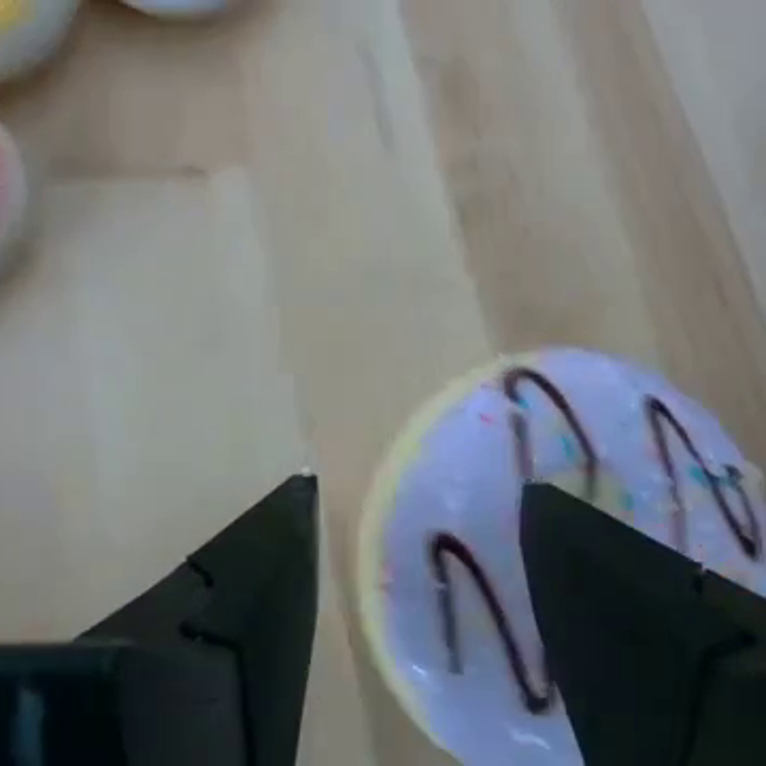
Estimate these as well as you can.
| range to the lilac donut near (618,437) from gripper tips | 42 millimeters |
